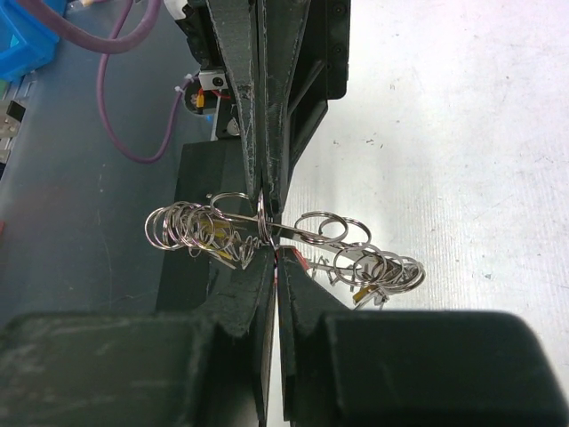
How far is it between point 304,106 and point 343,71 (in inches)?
1.03

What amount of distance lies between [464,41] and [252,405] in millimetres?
515

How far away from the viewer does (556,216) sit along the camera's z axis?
34.7 cm

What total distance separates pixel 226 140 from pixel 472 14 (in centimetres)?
36.9

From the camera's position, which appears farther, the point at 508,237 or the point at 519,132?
the point at 519,132

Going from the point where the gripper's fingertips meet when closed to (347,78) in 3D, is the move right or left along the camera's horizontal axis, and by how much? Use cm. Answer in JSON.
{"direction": "right", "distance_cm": 3.6}

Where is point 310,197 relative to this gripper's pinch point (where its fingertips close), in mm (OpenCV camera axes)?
(38, -38, 285)

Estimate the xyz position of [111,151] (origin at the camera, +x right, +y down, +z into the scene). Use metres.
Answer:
(-0.276, -0.098, 0.562)

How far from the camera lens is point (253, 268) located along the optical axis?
0.389 ft

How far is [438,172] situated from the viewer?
398mm

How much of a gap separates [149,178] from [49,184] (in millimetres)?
203

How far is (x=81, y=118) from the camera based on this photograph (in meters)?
0.61

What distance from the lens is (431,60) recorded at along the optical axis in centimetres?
45.0

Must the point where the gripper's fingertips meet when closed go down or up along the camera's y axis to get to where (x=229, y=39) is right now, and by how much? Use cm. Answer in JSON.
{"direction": "up", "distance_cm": 8.3}

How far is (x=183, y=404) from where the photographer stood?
0.106 feet

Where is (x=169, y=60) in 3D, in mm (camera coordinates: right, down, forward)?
(-195, -261, 597)

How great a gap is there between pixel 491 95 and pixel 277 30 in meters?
0.38

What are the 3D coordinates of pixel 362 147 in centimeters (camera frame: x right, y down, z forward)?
(9.9, -8.1, 43.7)

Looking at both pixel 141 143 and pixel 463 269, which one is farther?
pixel 141 143

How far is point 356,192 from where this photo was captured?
1.376 feet

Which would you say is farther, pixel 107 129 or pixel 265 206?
pixel 107 129

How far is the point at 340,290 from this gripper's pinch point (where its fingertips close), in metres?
0.25

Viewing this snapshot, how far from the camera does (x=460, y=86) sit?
42.6cm

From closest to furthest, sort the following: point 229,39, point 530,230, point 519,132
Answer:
point 229,39 < point 530,230 < point 519,132

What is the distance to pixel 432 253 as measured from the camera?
1.215 ft

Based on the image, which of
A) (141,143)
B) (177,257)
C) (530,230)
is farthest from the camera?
(141,143)

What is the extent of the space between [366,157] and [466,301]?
194 millimetres
